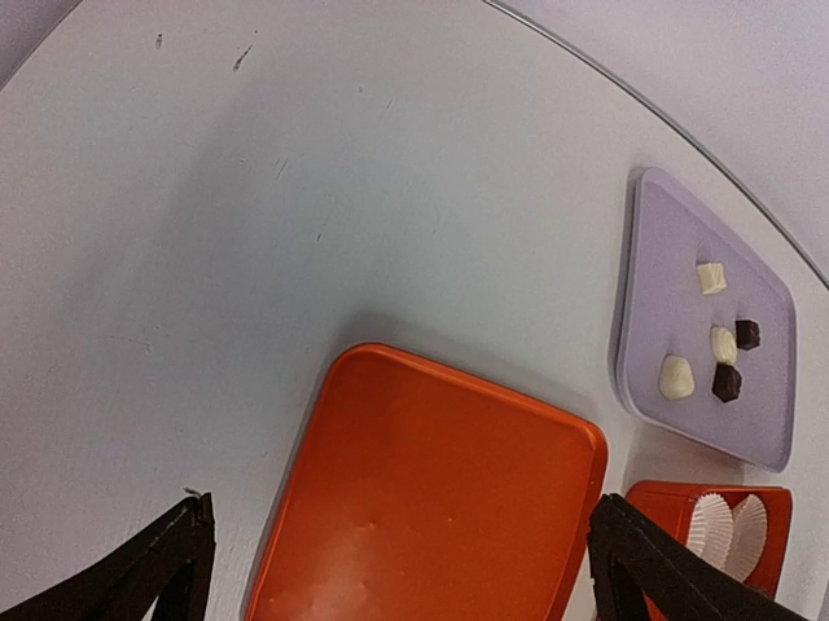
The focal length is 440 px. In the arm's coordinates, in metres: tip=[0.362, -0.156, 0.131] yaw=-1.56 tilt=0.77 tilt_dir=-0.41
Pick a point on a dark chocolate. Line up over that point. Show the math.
Dark chocolate: at (727, 387)
Going straight down, the gripper lands at: (310, 467)
Error right in the picture: about 0.334 m
Error up in the picture: about 0.031 m
Picture right, in the arm's axes = (cos(yaw), sin(yaw)) = (cos(-1.56), sin(-1.56)) = (0.011, -1.000)
Picture up, in the arm's axes = (-sin(yaw), cos(yaw)) = (1.000, 0.011)
Move = error right * picture right + error up * picture up = 0.334 * (0.011, -1.000) + 0.031 * (1.000, 0.011) = (0.035, -0.334) m
Target = tip + move = (0.362, -0.156) + (0.035, -0.334) = (0.397, -0.490) m
Distance to move = sqrt(0.035^2 + (-0.334)^2) = 0.336 m
Already lined up (within 0.02 m)? 0.336 >= 0.02, so no
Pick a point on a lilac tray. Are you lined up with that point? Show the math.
Lilac tray: at (669, 317)
Going straight down, the gripper lands at: (310, 467)
Error right in the picture: about 0.270 m
Error up in the picture: about 0.092 m
Picture right, in the arm's axes = (cos(yaw), sin(yaw)) = (cos(-1.56), sin(-1.56)) = (0.011, -1.000)
Picture up, in the arm's axes = (-sin(yaw), cos(yaw)) = (1.000, 0.011)
Move = error right * picture right + error up * picture up = 0.270 * (0.011, -1.000) + 0.092 * (1.000, 0.011) = (0.095, -0.269) m
Target = tip + move = (0.362, -0.156) + (0.095, -0.269) = (0.457, -0.425) m
Distance to move = sqrt(0.095^2 + (-0.269)^2) = 0.285 m
Lined up (within 0.02 m)? 0.285 >= 0.02, so no
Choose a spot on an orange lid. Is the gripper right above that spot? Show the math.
Orange lid: at (442, 492)
Going straight down, the gripper lands at: (310, 467)
Error right in the picture: about 0.070 m
Error up in the picture: about -0.016 m
Picture right, in the arm's axes = (cos(yaw), sin(yaw)) = (cos(-1.56), sin(-1.56)) = (0.011, -1.000)
Picture up, in the arm's axes = (-sin(yaw), cos(yaw)) = (1.000, 0.011)
Move = error right * picture right + error up * picture up = 0.070 * (0.011, -1.000) + (-0.016) * (1.000, 0.011) = (-0.015, -0.070) m
Target = tip + move = (0.362, -0.156) + (-0.015, -0.070) = (0.347, -0.226) m
Distance to move = sqrt((-0.015)^2 + (-0.070)^2) = 0.072 m
Lined up (within 0.02 m)? 0.072 >= 0.02, so no
